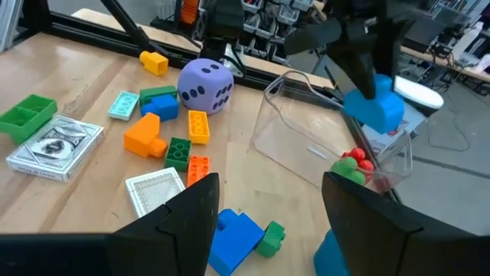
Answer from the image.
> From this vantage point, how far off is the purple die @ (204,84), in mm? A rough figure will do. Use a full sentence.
The purple die @ (204,84) lies at roughly 435 millimeters from the camera.
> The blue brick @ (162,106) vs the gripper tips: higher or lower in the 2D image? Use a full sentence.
The blue brick @ (162,106) is higher in the 2D image.
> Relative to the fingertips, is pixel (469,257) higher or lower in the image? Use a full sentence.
In the image, pixel (469,257) appears lower than the fingertips.
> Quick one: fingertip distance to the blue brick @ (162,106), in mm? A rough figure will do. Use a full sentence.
The distance separating the blue brick @ (162,106) from the fingertips is 350 millimeters.
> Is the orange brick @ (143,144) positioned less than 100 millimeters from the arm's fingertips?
nope
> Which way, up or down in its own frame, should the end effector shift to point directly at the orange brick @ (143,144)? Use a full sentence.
In the gripper's own frame, the vertical direction toward the orange brick @ (143,144) is down.
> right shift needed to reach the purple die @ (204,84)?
nope
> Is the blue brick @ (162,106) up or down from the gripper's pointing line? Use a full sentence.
For pointing at the blue brick @ (162,106), the required vertical shift in the gripper frame is down.
